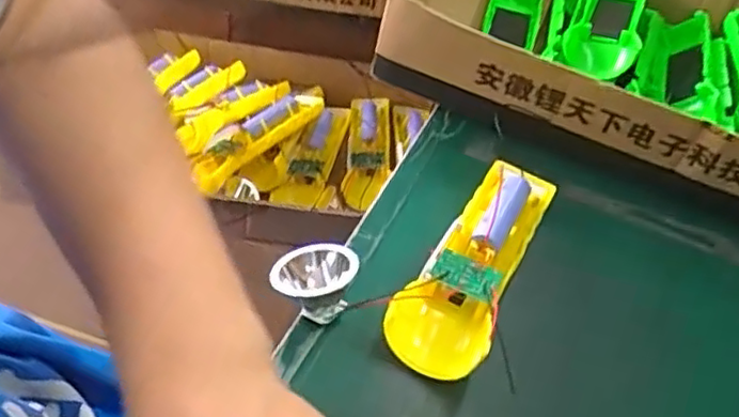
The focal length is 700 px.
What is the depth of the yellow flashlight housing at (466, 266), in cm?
39.8
